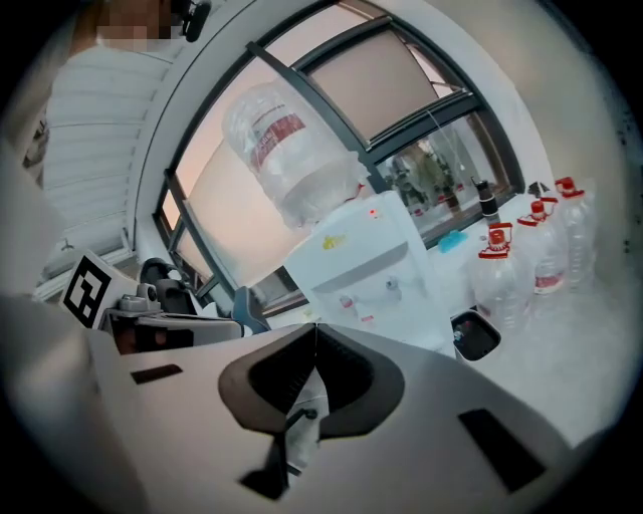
Q: At which pixel can you see the dispenser, and how far away, in m?
A: (367,266), 0.31 m
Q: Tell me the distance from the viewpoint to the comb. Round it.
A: I don't see any comb in this image.
Q: How far off is point (236,224) from whoever took this picture? Round it.
A: Around 1.33 m.
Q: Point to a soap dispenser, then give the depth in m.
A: I can't see the soap dispenser here.
Q: From the camera's point of view, is point (252,179) more than 2 m away? Answer yes or no.
A: no
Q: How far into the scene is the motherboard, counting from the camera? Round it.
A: The camera can't see the motherboard from here.
